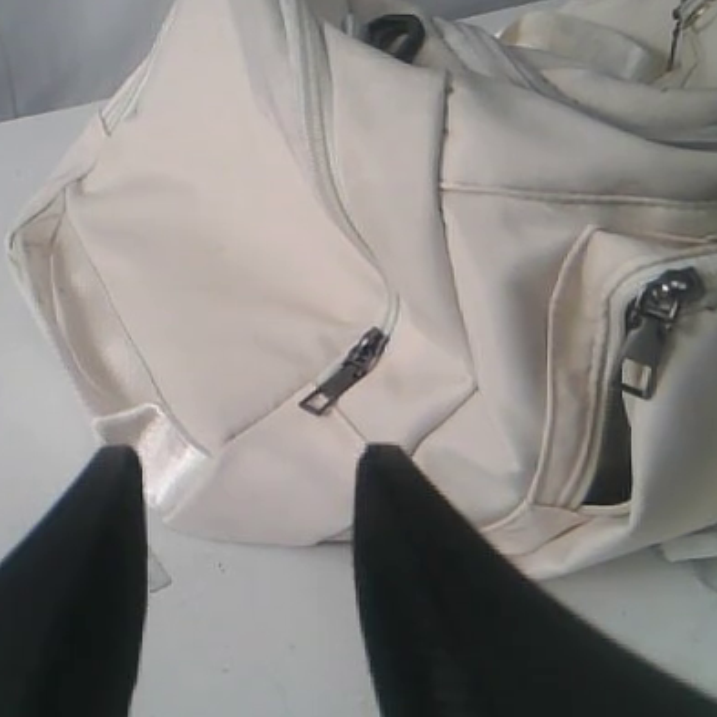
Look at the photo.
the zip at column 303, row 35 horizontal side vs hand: right
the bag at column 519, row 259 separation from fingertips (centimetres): 15.6
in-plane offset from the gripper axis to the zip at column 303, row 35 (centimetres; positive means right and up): 2.0, 4.1
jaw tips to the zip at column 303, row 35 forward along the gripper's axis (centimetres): 19.1
